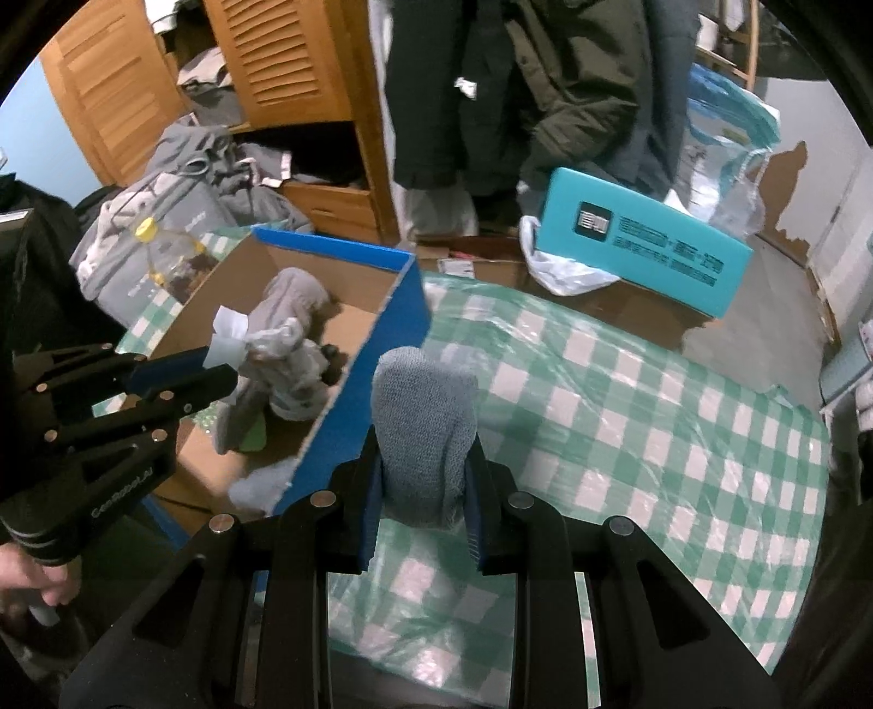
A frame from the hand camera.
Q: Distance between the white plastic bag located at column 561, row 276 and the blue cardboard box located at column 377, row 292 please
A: 11.2 inches
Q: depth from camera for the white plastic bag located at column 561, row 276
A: 18.3 inches
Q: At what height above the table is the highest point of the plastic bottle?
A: 6.3 inches
